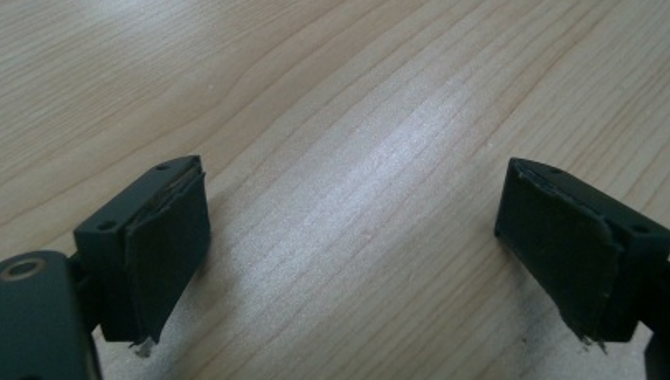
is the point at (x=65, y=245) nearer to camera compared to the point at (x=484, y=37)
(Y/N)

Y.

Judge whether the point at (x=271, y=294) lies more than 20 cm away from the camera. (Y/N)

N.

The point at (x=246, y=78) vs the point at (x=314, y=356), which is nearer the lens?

The point at (x=314, y=356).

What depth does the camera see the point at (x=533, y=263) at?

8 cm.

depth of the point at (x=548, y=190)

8 cm.

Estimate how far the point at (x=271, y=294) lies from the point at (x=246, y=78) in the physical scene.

7 cm.

